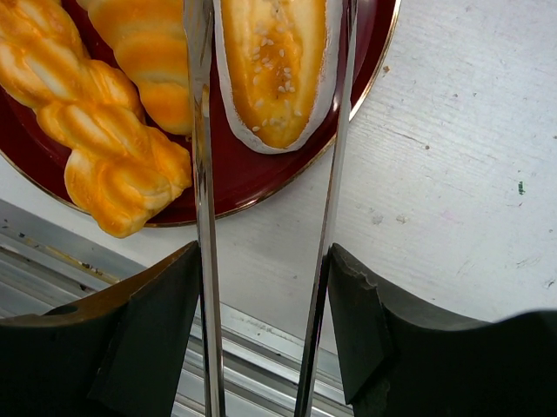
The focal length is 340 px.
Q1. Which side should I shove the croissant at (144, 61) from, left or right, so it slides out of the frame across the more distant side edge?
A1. left

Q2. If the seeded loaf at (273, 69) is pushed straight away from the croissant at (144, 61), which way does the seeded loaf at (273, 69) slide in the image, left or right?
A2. right

